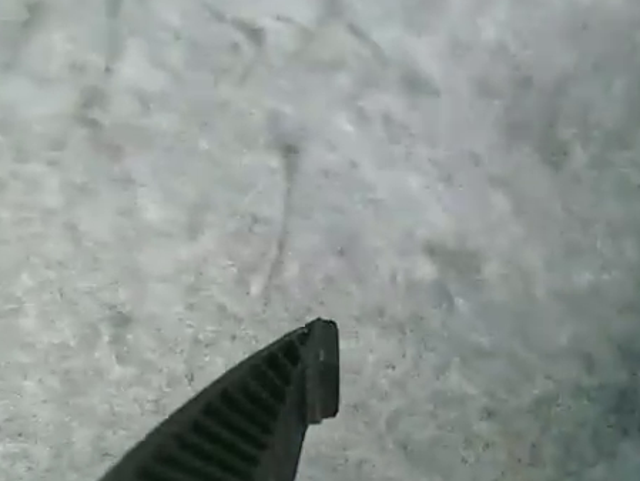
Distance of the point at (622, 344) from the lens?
Around 20.8 cm
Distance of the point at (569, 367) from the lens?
Around 21.1 cm
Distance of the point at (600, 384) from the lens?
Around 21.3 cm
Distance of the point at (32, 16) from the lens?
Around 18.5 cm
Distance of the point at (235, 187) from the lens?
Around 19.7 cm
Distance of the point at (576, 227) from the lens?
Around 19.5 cm
